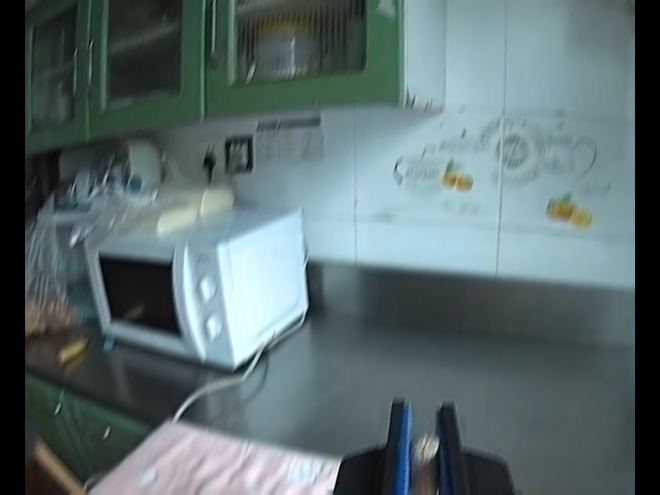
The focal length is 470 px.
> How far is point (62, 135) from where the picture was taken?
Roughly 1007 millimeters.
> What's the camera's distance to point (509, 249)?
Roughly 954 millimeters.
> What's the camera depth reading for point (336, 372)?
Roughly 854 millimeters.
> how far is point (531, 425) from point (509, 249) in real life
Roughly 425 millimeters.
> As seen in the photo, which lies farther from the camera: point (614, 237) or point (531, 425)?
Point (614, 237).
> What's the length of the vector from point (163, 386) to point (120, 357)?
Roughly 193 millimeters.
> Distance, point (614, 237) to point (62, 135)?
Roughly 1289 millimeters.
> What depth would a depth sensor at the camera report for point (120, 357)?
Roughly 962 millimeters.
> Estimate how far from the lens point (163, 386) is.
Roughly 842 millimeters.
